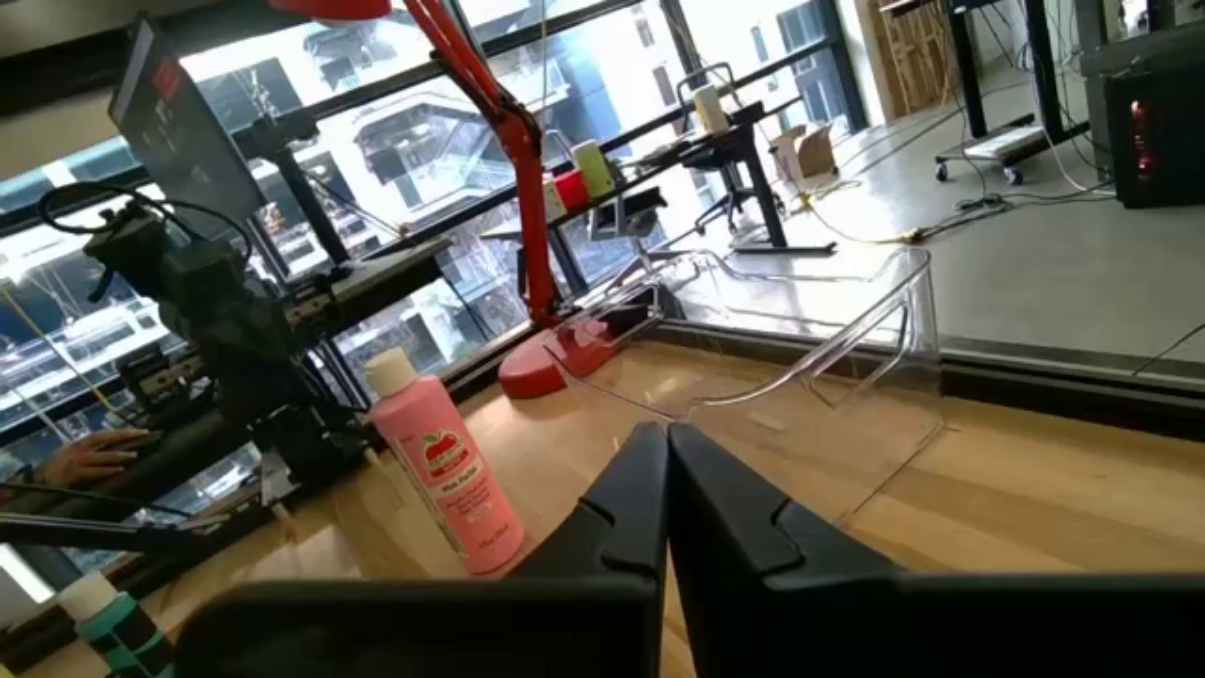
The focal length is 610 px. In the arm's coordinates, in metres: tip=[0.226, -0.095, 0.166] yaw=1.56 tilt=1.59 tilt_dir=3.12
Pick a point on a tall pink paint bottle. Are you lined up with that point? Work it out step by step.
Tall pink paint bottle: pixel (447, 469)
Going straight down, the gripper lands: below the image
Offset right in the image ≈ -0.171 m
Offset up in the image ≈ 0.248 m
Image right, in the arm's axes = (cos(yaw), sin(yaw)) = (cos(1.56), sin(1.56)) = (0.011, 1.000)
Image up, in the arm's axes = (-sin(yaw), cos(yaw)) = (-1.000, 0.011)
Move = offset right · image right + offset up · image up = -0.171 · (0.011, 1.000) + 0.248 · (-1.000, 0.011) = (-0.250, -0.168) m
New position = tip + move = (0.226, -0.095) + (-0.250, -0.168) = (-0.024, -0.263) m
Distance to move = √((-0.250)² + (-0.168)²) = 0.301 m
Lined up (within 0.02 m)? 0.301 ≥ 0.02, so no
